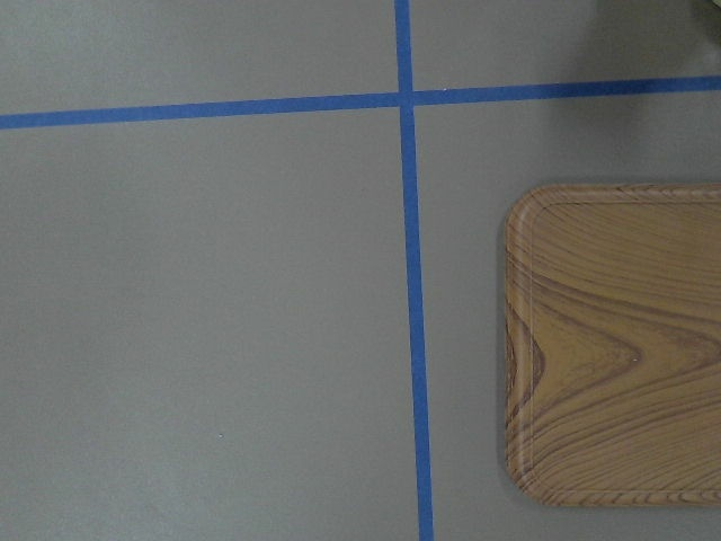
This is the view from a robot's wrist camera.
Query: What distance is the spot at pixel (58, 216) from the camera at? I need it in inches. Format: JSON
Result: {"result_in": 14.8}
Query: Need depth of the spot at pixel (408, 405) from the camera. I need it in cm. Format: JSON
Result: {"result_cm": 36.9}
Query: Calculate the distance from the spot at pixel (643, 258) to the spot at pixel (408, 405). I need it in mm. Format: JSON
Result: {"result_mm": 186}
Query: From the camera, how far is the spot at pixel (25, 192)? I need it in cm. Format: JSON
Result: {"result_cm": 37.6}
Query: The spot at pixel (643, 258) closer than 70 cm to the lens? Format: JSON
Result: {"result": true}
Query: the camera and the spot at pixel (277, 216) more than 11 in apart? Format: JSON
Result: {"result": true}
